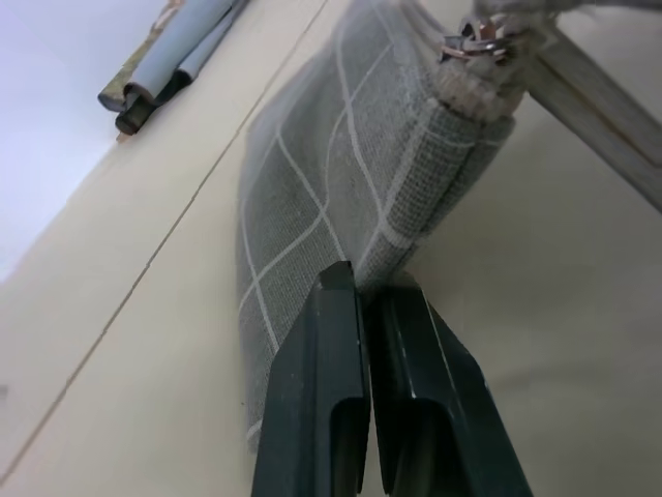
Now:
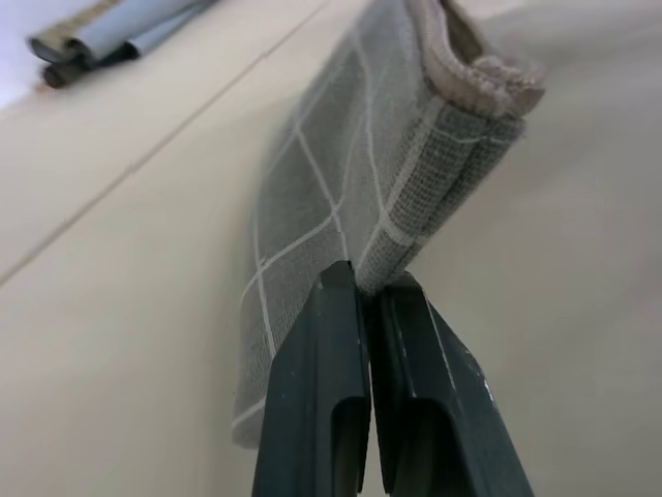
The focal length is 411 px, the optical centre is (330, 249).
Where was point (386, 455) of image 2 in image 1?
on the gripper
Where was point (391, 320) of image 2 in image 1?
on the gripper
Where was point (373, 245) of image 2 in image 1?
moved
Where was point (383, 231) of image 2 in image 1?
moved
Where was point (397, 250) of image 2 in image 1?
on the gripper
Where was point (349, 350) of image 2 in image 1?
on the gripper
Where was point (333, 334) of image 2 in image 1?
on the gripper
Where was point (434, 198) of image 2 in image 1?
on the gripper
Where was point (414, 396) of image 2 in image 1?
on the gripper
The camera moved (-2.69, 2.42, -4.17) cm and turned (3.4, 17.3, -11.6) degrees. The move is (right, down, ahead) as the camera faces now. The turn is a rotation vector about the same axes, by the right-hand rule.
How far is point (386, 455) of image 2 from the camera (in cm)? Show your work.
Same point in image 1: it moves with the camera, so can't triangulate
Estimated depth: about 6.5 cm
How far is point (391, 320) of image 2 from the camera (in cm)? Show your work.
Same point in image 1: it moves with the camera, so can't triangulate
Estimated depth: about 6.8 cm
